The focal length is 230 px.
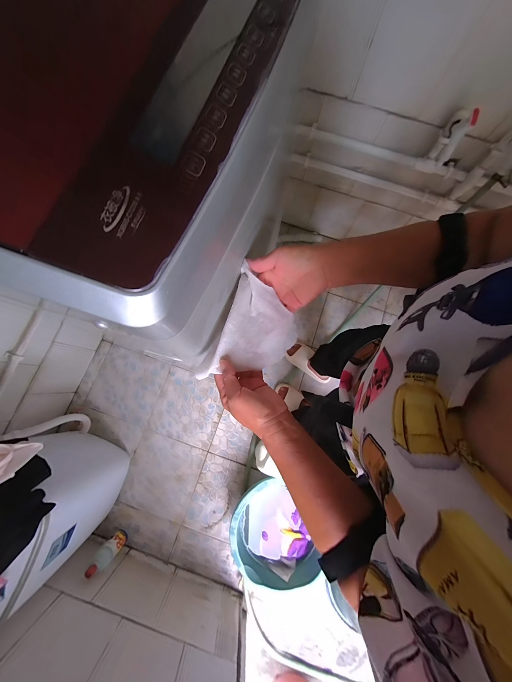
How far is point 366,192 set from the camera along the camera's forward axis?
0.916m

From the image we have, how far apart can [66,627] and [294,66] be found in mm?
1651

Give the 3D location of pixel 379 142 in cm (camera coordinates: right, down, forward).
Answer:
(38.6, -61.8, 73.3)

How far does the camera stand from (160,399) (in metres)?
1.068

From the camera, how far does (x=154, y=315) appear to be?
0.192 meters

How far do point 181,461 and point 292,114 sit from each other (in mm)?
1320

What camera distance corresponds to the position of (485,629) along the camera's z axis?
99 mm

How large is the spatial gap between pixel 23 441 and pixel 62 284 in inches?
26.04

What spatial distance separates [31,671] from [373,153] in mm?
1659

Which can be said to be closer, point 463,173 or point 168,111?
point 168,111

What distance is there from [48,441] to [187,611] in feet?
2.426

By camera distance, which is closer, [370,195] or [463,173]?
[463,173]

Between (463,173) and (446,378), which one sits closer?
(446,378)

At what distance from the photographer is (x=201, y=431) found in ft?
3.377

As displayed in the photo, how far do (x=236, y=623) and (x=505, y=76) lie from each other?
1738 millimetres

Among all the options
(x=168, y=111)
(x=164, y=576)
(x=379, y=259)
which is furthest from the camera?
(x=164, y=576)

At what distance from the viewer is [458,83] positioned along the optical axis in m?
0.594

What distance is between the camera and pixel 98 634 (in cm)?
64.1

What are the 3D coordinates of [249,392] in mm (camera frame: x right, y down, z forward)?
(-8, 65, 292)

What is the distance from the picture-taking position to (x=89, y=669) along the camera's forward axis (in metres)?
0.582

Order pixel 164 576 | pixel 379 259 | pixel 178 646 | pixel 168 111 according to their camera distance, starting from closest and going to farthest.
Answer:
1. pixel 379 259
2. pixel 168 111
3. pixel 178 646
4. pixel 164 576

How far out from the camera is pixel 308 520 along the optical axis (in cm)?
25.5

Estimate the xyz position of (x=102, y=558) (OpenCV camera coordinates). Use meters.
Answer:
(-0.532, 0.755, 0.816)
